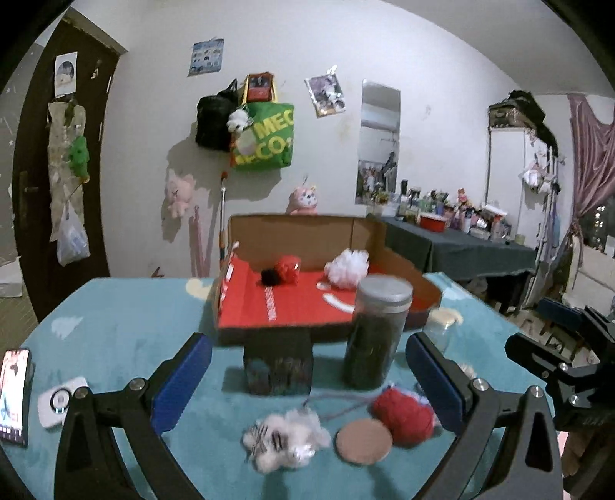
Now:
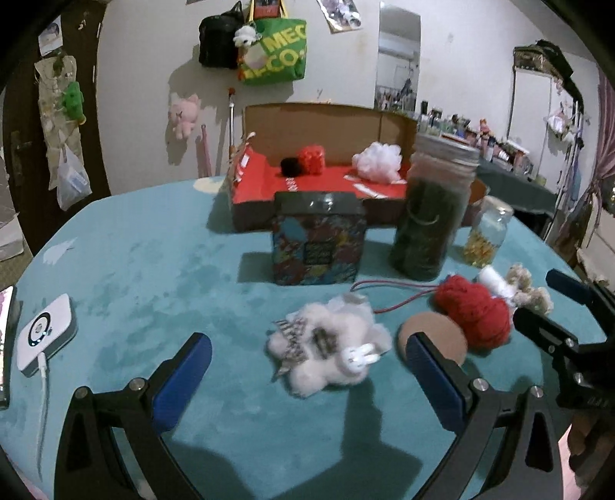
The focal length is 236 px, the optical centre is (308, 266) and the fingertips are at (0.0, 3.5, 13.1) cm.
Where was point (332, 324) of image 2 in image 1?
[284, 430]
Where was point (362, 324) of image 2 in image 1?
[306, 431]
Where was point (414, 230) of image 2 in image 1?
[354, 359]
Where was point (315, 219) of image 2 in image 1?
[274, 359]
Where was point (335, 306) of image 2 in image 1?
[291, 416]
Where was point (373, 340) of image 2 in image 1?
[314, 441]
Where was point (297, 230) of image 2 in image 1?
[262, 365]
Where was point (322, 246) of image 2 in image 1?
[281, 376]
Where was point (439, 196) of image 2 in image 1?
[376, 331]
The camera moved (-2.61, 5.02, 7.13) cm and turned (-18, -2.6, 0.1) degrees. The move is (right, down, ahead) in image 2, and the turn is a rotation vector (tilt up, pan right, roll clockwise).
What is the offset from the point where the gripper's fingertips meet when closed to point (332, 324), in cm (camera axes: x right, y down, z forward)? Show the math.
Match in image 1: (284, 430)
Lens distortion: too large to triangulate
Estimated depth ≈ 13.8 cm
Right of the camera = (x - centre x) × depth / focal length = (332 - 308) × 13.8 / 236 = 1.4 cm
Down from the camera = (y - centre y) × depth / focal length = (324 - 266) × 13.8 / 236 = 3.4 cm
From the fingertips = (right, down, depth) - fingertips = (1.4, 3.4, 13.8) - (0.0, 3.5, 13.1) = (1.4, -0.1, 0.7) cm
Would the fingertips close on that exact spot? maybe
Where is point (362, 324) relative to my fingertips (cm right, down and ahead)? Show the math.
Match in image 1: (306, 431)
Lens distortion: too large to triangulate
Estimated depth ≈ 13.8 cm
Right of the camera ≈ 3.3 cm
Down from the camera ≈ 3.5 cm
From the fingertips = (right, down, depth) - fingertips = (3.3, 3.5, 13.8) - (0.0, 3.5, 13.1) = (3.3, 0.0, 0.7) cm
Would the fingertips close on that exact spot? maybe
